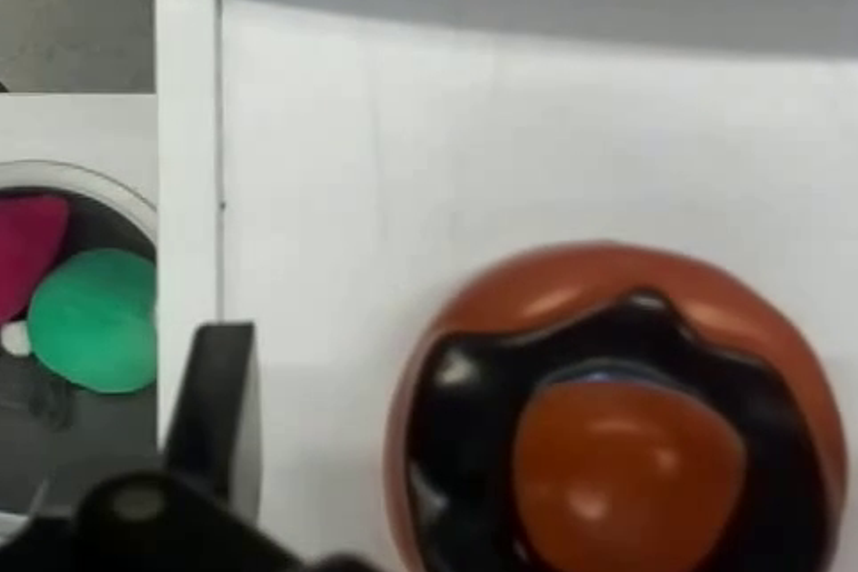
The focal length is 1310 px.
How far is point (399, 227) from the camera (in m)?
0.189
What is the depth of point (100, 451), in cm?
60.3
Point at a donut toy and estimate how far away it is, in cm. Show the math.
Position in the image: (627, 476)
Edges: (385, 460), (840, 436)
Apparent size = sqrt((840 - 385)^2 + (460 - 436)^2) = 456 px
True size ≈ 5.8 cm
Distance from the camera = focal length * true size / apparent size = 1310 * 5.8 / 456 = 16.7 cm
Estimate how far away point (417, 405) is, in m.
0.172
